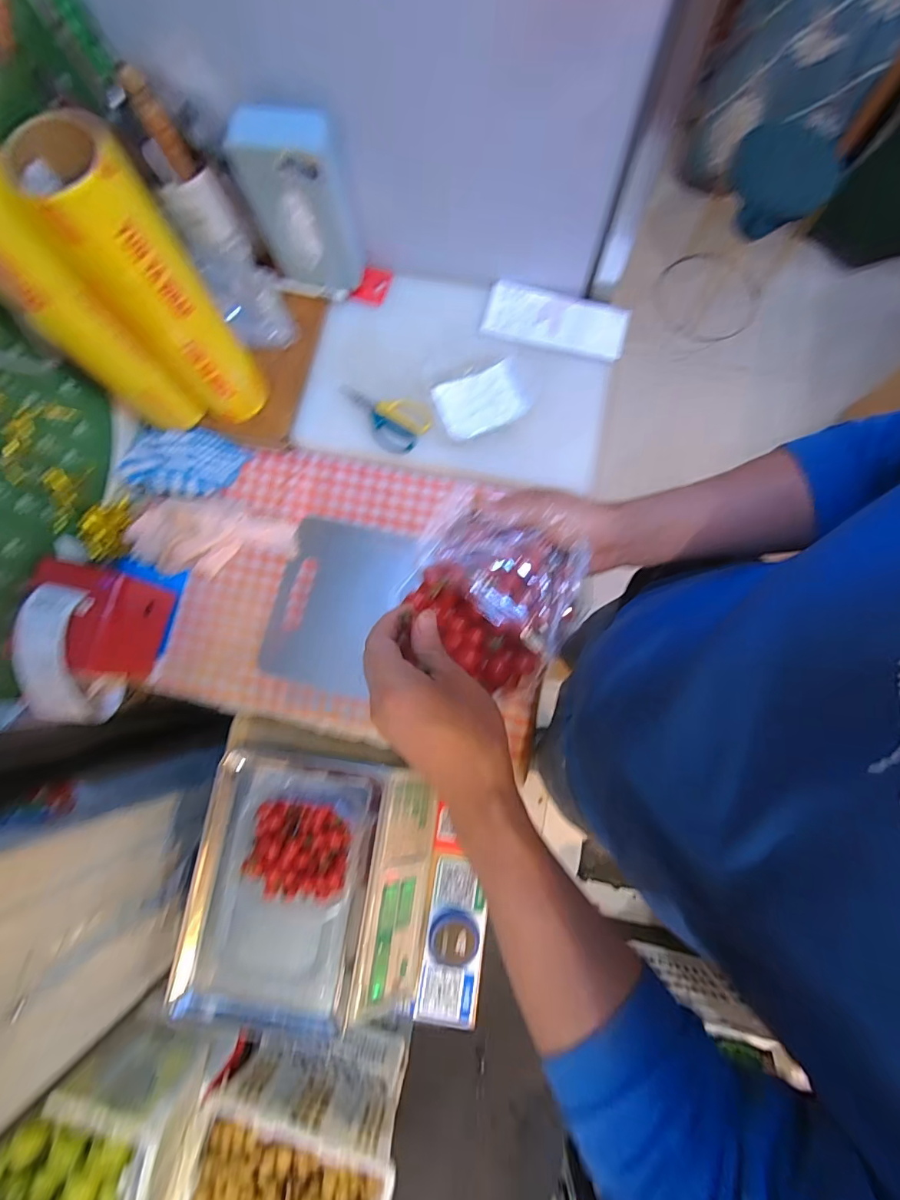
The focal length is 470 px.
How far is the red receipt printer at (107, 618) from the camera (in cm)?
60.4
